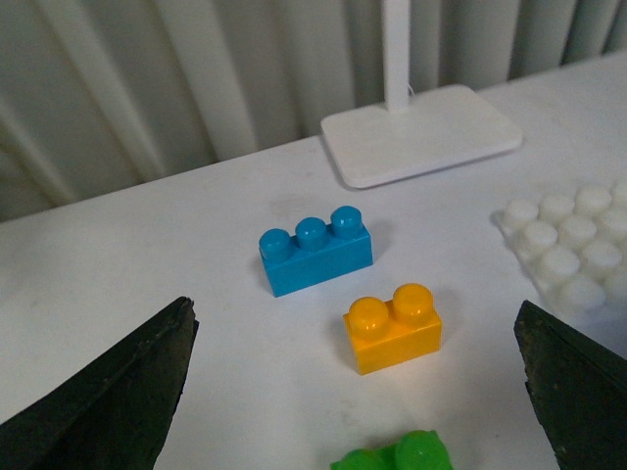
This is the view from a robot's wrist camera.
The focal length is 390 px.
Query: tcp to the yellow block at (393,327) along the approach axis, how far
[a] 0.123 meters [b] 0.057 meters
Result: [a]
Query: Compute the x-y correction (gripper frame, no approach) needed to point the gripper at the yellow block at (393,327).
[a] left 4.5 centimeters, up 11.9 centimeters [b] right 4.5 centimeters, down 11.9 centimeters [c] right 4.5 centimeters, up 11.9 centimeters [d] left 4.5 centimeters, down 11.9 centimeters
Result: [b]
